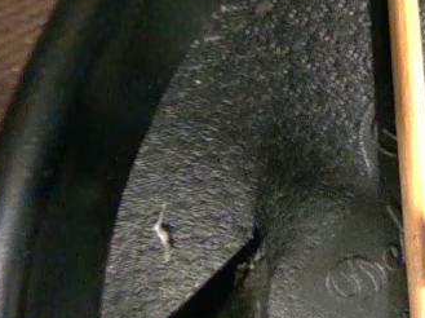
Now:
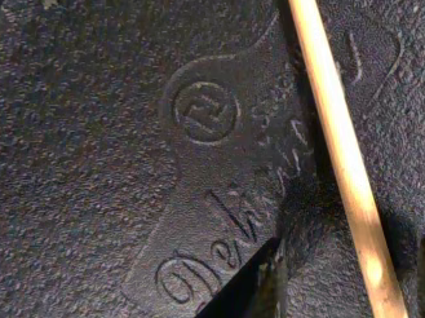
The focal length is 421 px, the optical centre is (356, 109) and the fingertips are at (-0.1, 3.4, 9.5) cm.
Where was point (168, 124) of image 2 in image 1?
[366, 137]
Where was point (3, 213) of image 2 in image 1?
[186, 221]
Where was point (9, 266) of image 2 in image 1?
[187, 269]
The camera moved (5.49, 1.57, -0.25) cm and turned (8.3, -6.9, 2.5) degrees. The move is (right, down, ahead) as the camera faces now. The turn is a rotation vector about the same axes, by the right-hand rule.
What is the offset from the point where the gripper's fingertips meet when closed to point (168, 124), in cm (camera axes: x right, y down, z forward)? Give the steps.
In image 1: (366, 137)
Lens distortion: small
Corrected for the turn = (366, 137) rotated by (-8.3, 6.9, -2.5) degrees = (421, 198)
Shift in x = 421 - 168 = 253 px
Pixels from centre = 421 - 356 = 65 px
Depth = (focal length · move right - pixels from centre · move ahead) / shift = (421 · 5.49 - 65 · (-0.25)) / 253 = (2311.29 - (-16.25)) / 253 = 2327.54 / 253 = 9.2 cm
Right of the camera = (x - centre x) · depth / focal length = (168 - 356) · 9.2 / 421 = -4.1 cm
Down from the camera = (y - centre y) · depth / focal length = (124 - 109) · 9.2 / 421 = 0.3 cm
Offset = (right, down, depth) - fingertips = (-4.1, 0.3, 9.2) - (-0.1, 3.4, 9.5) = (-4.0, -3.1, -0.3) cm
Would closing now pinch that exact spot? no
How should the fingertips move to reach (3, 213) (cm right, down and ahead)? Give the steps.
In image 1: (186, 221)
Lens distortion: small
Corrected for the turn = (186, 221) rotated by (-8.3, 6.9, -2.5) degrees = (242, 290)
Shift in x = 242 - 3 = 239 px
Pixels from centre = 242 - 356 = -114 px
Depth = (focal length · move right - pixels from centre · move ahead) / shift = (421 · 5.49 - (-114) · (-0.25)) / 239 = (2311.29 - 28.5) / 239 = 2282.79 / 239 = 9.6 cm
Right of the camera = (x - centre x) · depth / focal length = (3 - 356) · 9.6 / 421 = -8.0 cm
Down from the camera = (y - centre y) · depth / focal length = (213 - 109) · 9.6 / 421 = 2.4 cm
Offset = (right, down, depth) - fingertips = (-8.0, 2.4, 9.6) - (-0.1, 3.4, 9.5) = (-7.9, -1.0, 0.1) cm
Would closing now pinch that exact spot? no
